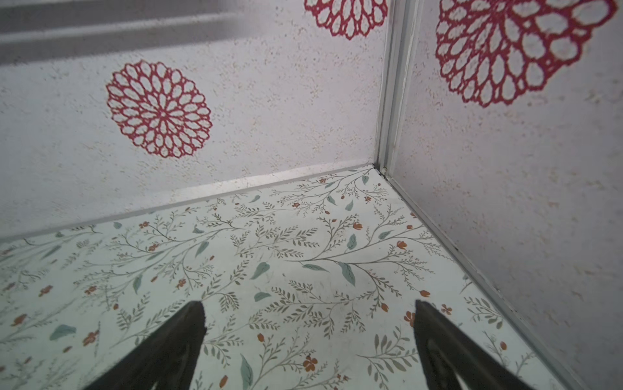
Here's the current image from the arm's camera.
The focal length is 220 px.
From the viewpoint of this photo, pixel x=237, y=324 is 0.271 m away.
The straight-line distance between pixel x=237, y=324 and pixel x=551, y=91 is 0.429 m.
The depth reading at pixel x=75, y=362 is 0.254 m.
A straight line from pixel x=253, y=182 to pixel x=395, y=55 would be 0.384 m long.
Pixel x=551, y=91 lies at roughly 0.229 m from the camera.
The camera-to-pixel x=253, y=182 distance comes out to 0.508 m.
